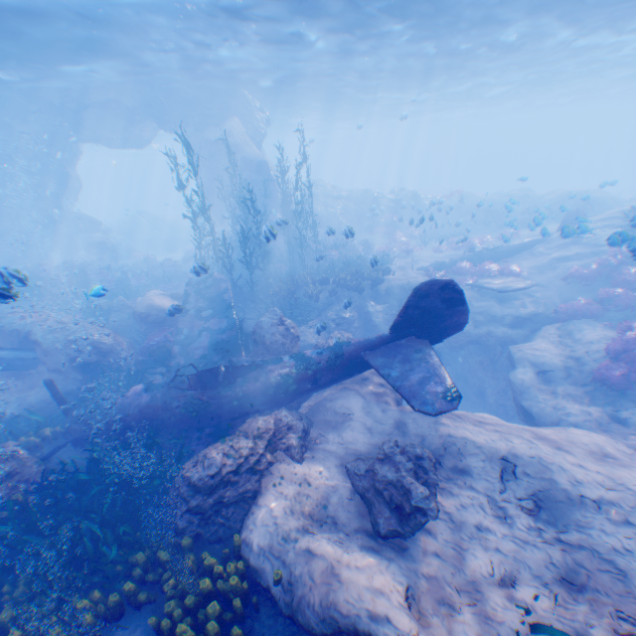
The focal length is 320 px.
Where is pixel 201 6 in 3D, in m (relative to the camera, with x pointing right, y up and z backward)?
(-4.79, 12.79, -13.05)

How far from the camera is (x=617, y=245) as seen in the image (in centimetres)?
954

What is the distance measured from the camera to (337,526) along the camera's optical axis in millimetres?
5414

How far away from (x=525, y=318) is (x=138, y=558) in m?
15.9

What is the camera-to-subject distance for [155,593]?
17.0ft

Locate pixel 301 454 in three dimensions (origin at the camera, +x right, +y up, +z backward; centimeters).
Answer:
(-35, -290, -674)

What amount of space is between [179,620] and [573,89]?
56.7 meters

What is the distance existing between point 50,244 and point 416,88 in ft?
117

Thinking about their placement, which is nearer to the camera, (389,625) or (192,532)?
(389,625)

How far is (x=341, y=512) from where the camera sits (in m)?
5.62

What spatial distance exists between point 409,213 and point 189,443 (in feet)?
97.7

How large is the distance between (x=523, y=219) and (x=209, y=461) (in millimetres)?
29778

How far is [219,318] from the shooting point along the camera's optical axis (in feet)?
38.9

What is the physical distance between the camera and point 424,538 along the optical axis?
17.3ft

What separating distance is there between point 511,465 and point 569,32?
27.2m

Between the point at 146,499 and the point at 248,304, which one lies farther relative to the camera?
the point at 248,304

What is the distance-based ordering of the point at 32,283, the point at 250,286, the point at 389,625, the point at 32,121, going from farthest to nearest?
the point at 32,121, the point at 32,283, the point at 250,286, the point at 389,625

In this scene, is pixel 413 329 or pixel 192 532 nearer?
pixel 192 532

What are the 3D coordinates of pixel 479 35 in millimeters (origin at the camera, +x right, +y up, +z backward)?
(9529, 16684, -18766)

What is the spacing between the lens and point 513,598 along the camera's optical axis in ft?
14.9

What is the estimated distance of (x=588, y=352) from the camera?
11.3 m

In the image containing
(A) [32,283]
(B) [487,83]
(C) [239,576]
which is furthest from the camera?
(B) [487,83]

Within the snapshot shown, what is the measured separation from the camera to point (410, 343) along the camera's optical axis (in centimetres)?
775
